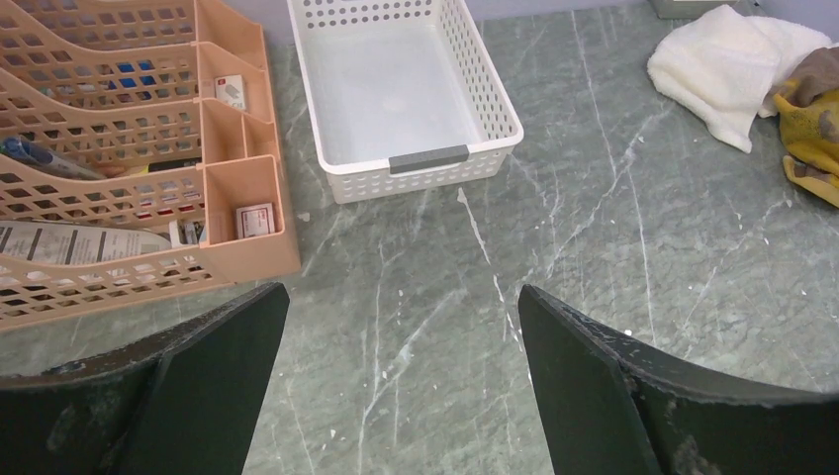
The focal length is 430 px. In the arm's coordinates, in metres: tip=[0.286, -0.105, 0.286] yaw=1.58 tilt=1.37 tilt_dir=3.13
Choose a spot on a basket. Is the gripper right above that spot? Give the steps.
Basket: at (418, 126)
Going straight down, the gripper lands at: (388, 397)
Offset right in the picture ≈ 0.024 m
Offset up in the picture ≈ 0.321 m
Picture right, in the arm's axes = (cos(yaw), sin(yaw)) = (cos(1.58), sin(1.58)) = (-0.009, 1.000)
Picture up, in the arm's axes = (-sin(yaw), cos(yaw)) = (-1.000, -0.009)
Move = offset right · picture right + offset up · picture up = 0.024 · (-0.009, 1.000) + 0.321 · (-1.000, -0.009) = (-0.321, 0.021) m
Target = tip + move = (0.286, -0.105) + (-0.321, 0.021) = (-0.035, -0.084) m
Length of the move = √((-0.321)² + 0.021²) = 0.322 m
Lined up (within 0.02 m)? 0.322 ≥ 0.02, so no
